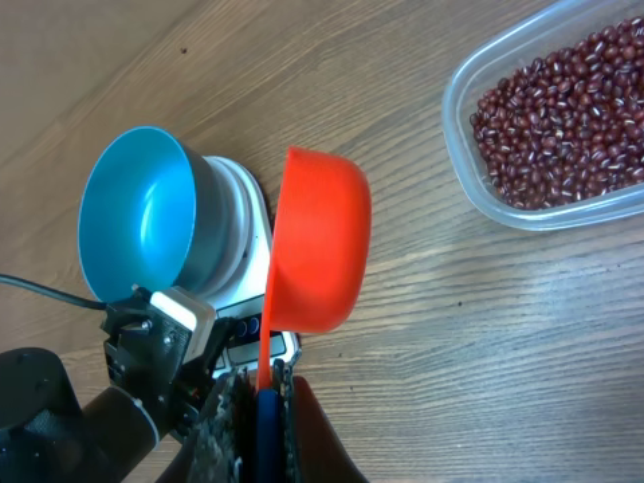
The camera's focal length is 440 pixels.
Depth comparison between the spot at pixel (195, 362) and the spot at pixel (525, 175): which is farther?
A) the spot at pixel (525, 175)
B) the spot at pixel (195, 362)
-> B
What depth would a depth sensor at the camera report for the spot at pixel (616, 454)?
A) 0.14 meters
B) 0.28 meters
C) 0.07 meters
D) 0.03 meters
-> B
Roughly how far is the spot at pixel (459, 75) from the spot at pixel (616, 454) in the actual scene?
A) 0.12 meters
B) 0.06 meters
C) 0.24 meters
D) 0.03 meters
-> C
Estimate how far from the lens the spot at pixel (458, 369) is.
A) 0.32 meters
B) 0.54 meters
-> A
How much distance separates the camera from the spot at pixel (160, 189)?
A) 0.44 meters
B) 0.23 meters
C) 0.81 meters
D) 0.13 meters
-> A
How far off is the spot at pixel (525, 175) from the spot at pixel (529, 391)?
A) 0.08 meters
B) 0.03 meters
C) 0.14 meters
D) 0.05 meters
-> C
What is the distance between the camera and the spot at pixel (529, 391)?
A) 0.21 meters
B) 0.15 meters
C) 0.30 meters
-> C
